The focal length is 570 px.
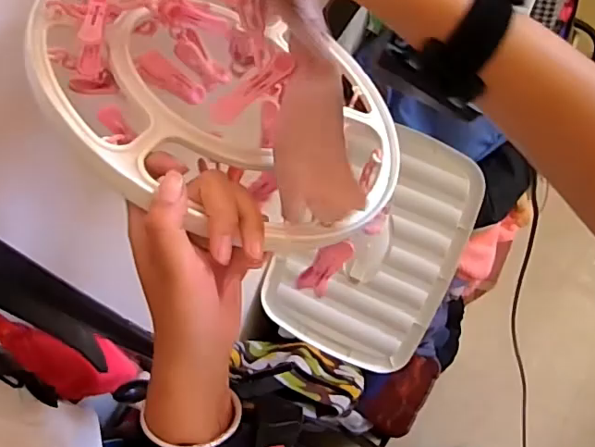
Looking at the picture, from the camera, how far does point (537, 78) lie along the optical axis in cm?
23.1

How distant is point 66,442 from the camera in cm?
48.4

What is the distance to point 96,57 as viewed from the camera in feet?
1.125

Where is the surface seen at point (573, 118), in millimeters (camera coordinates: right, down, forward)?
(123, -42, 229)

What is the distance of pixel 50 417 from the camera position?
1.550ft

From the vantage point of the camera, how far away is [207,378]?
0.323m

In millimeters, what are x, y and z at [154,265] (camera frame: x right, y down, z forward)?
(-74, 23, 294)

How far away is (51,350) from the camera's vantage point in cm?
49.0

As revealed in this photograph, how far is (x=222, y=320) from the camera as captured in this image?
1.048 ft

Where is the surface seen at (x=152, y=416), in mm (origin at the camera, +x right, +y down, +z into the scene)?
(-85, 121, 331)

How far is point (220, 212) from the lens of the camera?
295mm

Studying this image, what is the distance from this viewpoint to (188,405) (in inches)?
12.65
